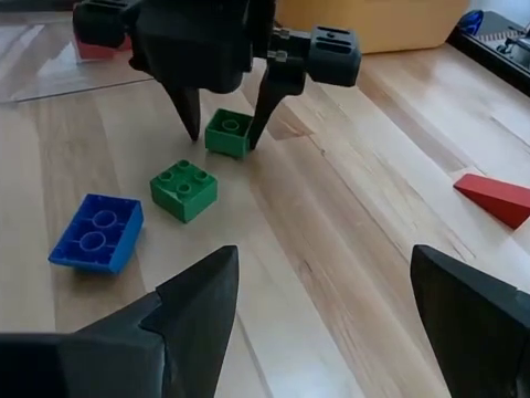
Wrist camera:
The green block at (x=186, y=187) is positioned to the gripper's left.
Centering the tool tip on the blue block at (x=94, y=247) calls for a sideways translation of 121 mm left.
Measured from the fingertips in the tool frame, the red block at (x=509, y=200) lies 164 mm right, 43 mm down and 170 mm forward.
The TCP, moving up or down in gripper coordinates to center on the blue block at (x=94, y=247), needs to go 40 mm down.
